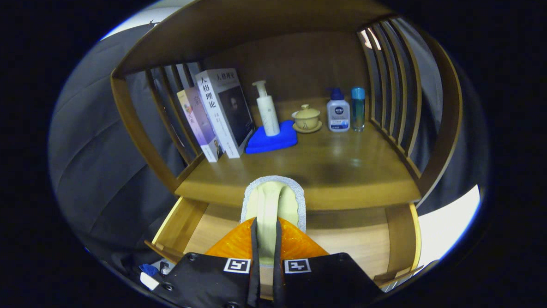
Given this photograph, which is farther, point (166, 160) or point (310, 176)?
point (166, 160)

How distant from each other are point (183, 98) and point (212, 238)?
0.40m

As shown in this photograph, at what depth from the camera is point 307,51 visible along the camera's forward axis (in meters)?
0.33

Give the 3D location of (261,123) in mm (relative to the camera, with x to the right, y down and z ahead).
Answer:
(-42, -123, 511)

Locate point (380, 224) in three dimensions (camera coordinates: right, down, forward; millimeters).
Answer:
(231, 169, 229)

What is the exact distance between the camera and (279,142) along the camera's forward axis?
1.242 ft

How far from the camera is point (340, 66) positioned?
340 mm

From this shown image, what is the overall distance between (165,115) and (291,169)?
342 millimetres

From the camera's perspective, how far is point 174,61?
282 mm

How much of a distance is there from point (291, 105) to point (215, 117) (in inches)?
9.75

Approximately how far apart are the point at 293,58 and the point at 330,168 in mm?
370

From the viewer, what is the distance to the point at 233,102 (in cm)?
37.6

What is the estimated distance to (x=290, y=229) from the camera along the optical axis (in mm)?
106

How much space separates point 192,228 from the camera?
1.037 ft

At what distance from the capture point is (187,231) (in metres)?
0.30

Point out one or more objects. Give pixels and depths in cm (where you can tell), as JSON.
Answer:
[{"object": "pale sponge", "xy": [273, 201]}, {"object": "pump bottle", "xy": [267, 109], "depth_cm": 38.5}, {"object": "drawer", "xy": [363, 245], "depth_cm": 20.4}, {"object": "lidded cup", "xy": [306, 118], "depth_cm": 38.1}]

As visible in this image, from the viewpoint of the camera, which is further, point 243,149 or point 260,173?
point 243,149

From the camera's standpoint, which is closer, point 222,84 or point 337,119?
point 222,84
